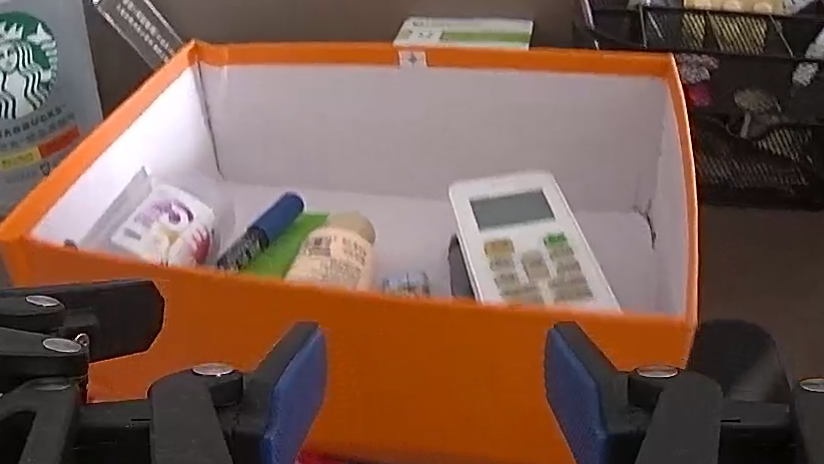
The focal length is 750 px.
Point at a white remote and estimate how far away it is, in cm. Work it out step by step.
Location: (528, 242)
Edge pixels: (464, 263), (583, 235)
Size in pixels = sqrt((583 - 464)^2 + (263 - 235)^2) = 122 px
Real size ≈ 5.6 cm
Depth = focal length * real size / size in pixels = 750 * 5.6 / 122 = 34.4 cm
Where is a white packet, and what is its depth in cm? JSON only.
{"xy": [162, 225], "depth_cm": 36.4}
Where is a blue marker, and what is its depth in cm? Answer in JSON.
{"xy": [261, 232], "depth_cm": 40.2}
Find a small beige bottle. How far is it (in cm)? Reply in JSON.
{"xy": [338, 252], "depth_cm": 36.8}
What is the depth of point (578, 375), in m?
0.10
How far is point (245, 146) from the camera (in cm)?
47.5
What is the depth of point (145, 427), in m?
0.08
